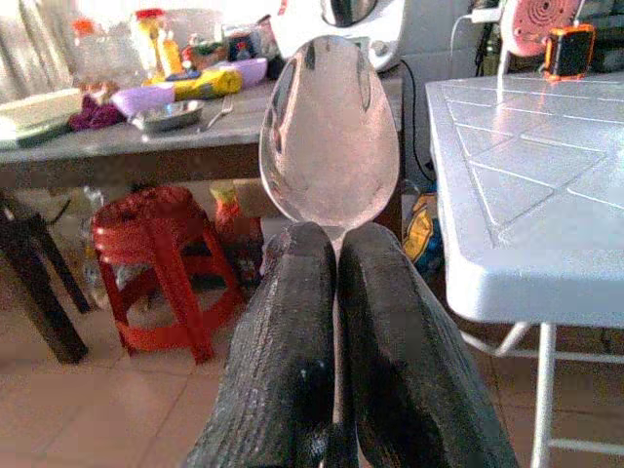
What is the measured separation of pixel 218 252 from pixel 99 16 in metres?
0.866

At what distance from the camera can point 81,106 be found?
3.333 ft

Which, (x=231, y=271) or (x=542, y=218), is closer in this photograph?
(x=542, y=218)

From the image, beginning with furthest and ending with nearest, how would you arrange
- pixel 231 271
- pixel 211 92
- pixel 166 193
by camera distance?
pixel 231 271
pixel 166 193
pixel 211 92

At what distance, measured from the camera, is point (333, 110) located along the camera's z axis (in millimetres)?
118

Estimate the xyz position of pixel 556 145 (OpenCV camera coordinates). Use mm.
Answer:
(261, -88, 419)

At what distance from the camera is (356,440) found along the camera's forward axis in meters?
0.070

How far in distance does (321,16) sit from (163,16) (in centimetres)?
56.6

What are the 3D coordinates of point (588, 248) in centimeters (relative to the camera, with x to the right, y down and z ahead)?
(17.8, 1.3, 25.3)

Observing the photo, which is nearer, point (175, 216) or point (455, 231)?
point (455, 231)

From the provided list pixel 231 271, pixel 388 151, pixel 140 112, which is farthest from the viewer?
pixel 231 271

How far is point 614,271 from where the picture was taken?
22.9cm

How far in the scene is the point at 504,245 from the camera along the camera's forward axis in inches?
10.50

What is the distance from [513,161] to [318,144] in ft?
1.137

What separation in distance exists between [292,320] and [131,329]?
1.238m

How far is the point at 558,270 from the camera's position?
0.235m

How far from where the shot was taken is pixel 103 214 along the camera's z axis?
42.44 inches

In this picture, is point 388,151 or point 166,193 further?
point 166,193

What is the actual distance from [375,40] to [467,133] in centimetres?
51.8

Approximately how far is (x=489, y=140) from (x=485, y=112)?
142 millimetres

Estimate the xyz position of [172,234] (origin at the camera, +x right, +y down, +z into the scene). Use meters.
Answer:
(-0.360, 0.016, 1.027)

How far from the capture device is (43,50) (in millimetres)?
1363

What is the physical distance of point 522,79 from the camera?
75.6 centimetres
